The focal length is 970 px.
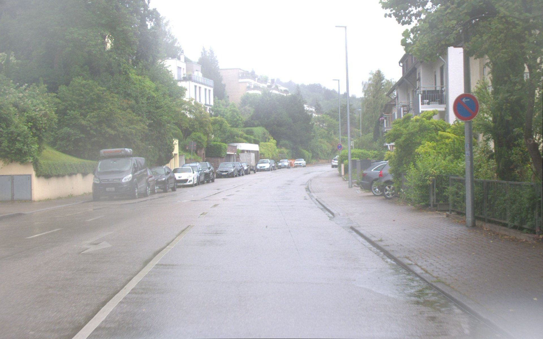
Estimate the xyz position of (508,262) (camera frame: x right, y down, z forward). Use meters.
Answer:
(3.50, 1.41, 14.17)

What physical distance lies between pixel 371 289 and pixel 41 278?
14.3 feet

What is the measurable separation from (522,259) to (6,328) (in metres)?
7.99

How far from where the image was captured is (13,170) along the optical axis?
136 feet

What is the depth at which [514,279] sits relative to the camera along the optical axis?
1206cm

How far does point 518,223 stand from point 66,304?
10226 millimetres

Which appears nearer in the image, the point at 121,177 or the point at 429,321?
the point at 429,321

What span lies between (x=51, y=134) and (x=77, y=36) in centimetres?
1290

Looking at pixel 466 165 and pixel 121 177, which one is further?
pixel 121 177

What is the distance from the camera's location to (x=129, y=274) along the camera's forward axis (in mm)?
13068

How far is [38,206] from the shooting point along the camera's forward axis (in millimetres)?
36509

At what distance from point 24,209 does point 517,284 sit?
25442mm

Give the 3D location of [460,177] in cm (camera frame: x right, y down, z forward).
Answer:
(466, 28, 2370)

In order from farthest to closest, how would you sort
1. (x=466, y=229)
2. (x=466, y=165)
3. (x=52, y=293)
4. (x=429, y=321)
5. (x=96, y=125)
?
(x=96, y=125)
(x=466, y=165)
(x=466, y=229)
(x=52, y=293)
(x=429, y=321)

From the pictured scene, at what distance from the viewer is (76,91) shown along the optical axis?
55609 millimetres

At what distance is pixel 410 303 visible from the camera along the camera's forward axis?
1036 cm

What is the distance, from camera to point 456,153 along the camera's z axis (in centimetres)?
2830

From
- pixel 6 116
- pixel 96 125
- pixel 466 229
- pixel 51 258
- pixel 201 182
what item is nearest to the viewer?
pixel 51 258

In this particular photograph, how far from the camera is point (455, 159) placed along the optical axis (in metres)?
27.2

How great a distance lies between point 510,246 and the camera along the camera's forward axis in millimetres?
16389

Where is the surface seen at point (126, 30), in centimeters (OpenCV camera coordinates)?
(-884, -835, 5986)

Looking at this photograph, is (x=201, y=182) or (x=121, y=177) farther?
(x=201, y=182)

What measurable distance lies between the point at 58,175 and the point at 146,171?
4.10 metres
